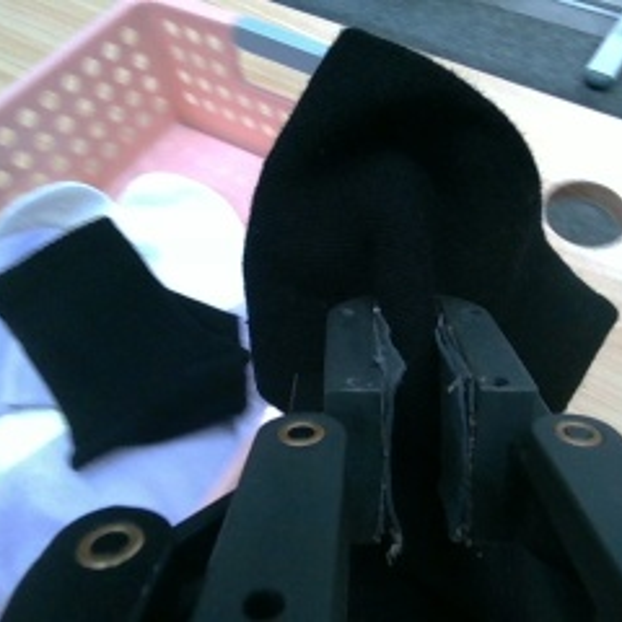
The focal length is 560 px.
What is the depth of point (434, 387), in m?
0.094
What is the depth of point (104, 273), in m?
0.281
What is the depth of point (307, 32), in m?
0.406
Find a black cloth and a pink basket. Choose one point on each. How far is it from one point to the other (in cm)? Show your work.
Black cloth: pixel (138, 356), depth ≈ 26.0 cm
Pink basket: pixel (143, 102), depth ≈ 33.9 cm
Difference across the image ≈ 15.0 cm
Depth difference = 33.9 - 26.0 = 7.9 cm
Distance = √(difference across the image² + depth difference²) = √(15.0² + 7.9²) = 17.0 cm
